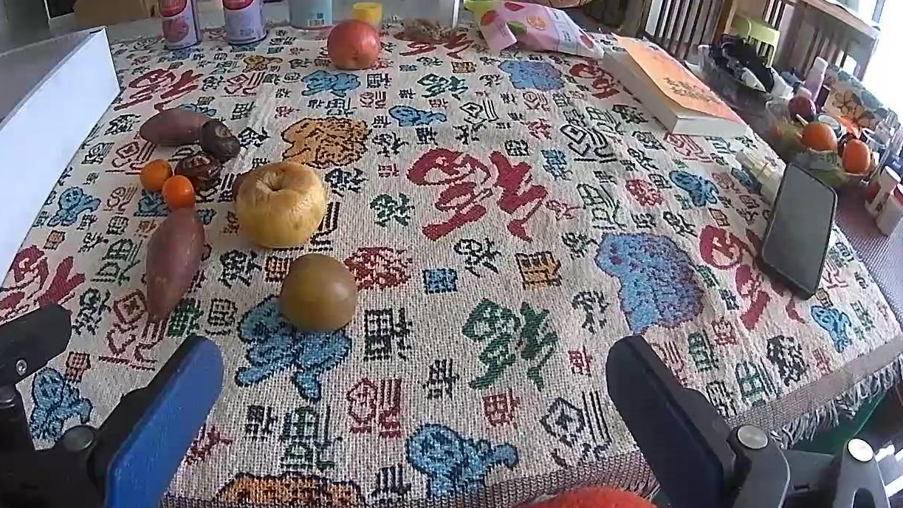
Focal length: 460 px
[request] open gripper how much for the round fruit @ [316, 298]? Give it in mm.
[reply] 46 millimeters
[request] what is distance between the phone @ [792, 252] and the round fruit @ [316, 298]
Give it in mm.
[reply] 424 millimeters
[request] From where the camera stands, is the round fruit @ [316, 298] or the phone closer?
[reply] the round fruit
